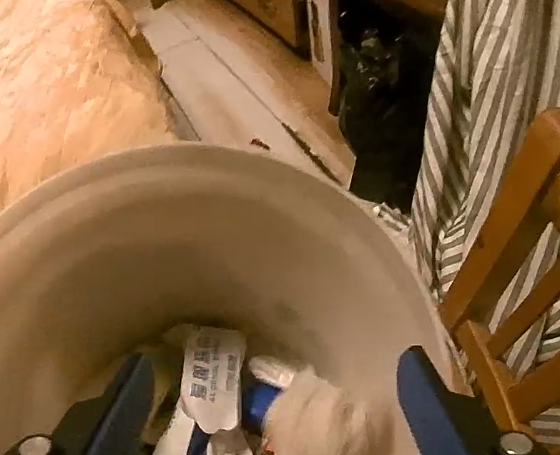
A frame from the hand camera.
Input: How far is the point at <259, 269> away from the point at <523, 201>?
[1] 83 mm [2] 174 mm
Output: [2] 174 mm
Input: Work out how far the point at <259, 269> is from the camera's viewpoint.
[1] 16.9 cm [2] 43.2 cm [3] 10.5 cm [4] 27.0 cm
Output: [4] 27.0 cm
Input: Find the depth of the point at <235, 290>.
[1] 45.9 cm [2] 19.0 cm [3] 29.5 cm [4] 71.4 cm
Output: [3] 29.5 cm
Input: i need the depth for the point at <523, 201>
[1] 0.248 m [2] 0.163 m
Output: [1] 0.248 m
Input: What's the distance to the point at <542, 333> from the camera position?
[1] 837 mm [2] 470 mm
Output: [2] 470 mm
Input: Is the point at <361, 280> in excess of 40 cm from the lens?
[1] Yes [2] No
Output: [2] No
